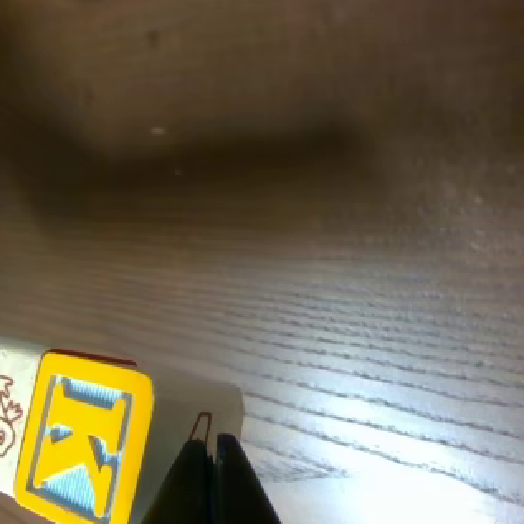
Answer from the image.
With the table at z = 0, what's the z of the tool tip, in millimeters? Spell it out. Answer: One hundred seven millimetres.
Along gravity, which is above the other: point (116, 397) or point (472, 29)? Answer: Point (116, 397).
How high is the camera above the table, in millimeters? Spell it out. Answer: One hundred eighty-one millimetres.
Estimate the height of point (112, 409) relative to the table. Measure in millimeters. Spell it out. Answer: One hundred eight millimetres.
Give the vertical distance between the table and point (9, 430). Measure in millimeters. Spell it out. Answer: One hundred ten millimetres.
